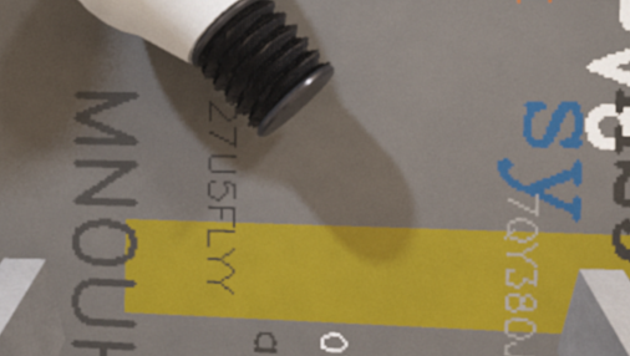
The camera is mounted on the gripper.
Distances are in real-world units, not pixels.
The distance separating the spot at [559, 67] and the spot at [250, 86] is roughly 8.5 centimetres.
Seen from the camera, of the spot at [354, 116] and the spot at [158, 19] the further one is the spot at [354, 116].
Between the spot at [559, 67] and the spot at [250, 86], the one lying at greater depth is the spot at [559, 67].
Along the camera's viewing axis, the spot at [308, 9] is 17.0 centimetres out.
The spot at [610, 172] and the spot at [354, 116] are 7.0 centimetres apart.
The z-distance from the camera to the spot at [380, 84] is 17.0 centimetres.
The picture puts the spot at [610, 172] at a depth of 16.6 centimetres.
